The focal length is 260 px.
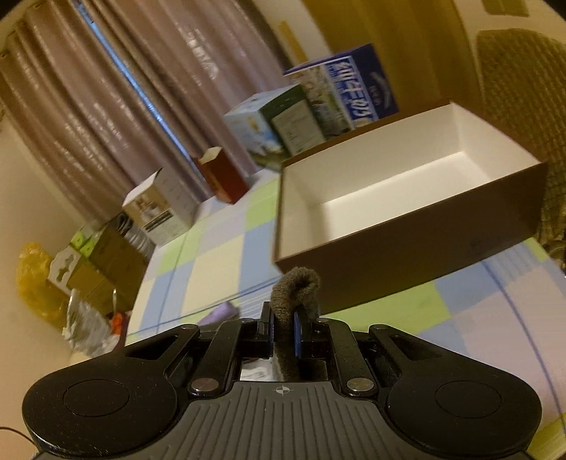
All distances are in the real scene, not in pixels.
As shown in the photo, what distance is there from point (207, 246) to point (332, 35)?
2.173 ft

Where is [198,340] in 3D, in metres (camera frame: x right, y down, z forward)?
(-0.028, 0.033, 0.083)

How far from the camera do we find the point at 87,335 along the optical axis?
0.982 m

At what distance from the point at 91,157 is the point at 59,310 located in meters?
1.023

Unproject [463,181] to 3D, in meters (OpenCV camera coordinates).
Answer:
(0.310, -0.109, 0.366)

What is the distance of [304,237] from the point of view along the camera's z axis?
1.348ft

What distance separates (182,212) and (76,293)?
2.604 ft

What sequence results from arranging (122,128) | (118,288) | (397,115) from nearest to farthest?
(397,115)
(118,288)
(122,128)

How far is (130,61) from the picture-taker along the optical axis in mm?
1070

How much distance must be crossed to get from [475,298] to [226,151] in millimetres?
1533

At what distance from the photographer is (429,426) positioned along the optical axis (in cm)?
3.9

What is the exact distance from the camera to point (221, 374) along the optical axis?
0.200ft

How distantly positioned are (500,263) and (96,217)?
2.283 metres

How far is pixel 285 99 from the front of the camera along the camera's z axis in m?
0.524

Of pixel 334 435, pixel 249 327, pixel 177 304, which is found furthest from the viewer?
pixel 177 304

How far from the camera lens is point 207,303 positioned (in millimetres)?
494

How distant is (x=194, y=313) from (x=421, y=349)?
19.09 inches

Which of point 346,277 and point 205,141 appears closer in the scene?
point 346,277

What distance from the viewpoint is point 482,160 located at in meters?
0.337

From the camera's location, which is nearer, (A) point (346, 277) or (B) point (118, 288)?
(A) point (346, 277)

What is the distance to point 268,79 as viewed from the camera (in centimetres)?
131.3

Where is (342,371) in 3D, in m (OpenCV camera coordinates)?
(0.016, 0.033, 0.062)

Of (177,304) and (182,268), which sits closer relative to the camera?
(177,304)
